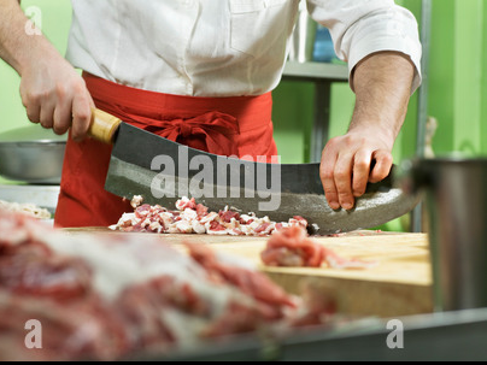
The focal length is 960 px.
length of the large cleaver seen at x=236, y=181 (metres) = 0.53
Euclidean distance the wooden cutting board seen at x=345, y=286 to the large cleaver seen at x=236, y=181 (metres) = 0.55
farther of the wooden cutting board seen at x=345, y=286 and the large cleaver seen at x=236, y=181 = large cleaver
